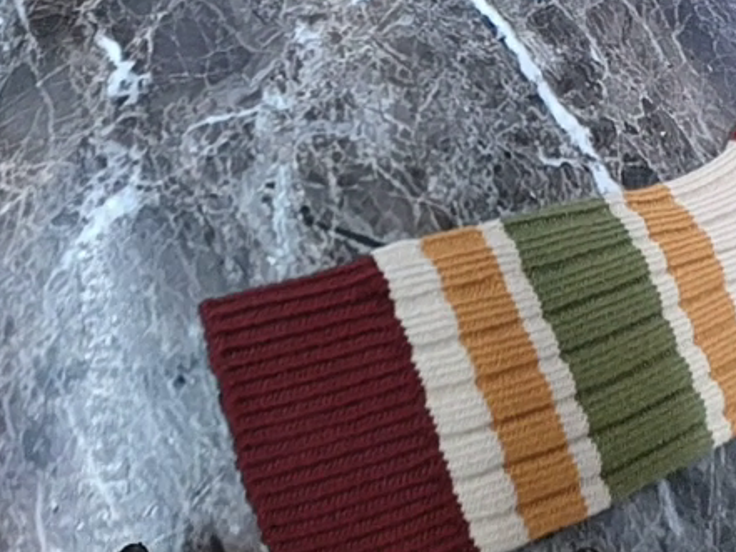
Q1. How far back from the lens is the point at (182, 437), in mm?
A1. 115 mm

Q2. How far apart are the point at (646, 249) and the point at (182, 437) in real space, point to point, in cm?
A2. 11.9 cm

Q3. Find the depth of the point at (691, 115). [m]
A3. 0.160 m

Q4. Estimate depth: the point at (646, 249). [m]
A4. 0.133 m

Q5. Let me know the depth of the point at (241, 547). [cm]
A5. 10.8 cm

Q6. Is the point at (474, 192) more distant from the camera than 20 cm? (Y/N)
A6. N

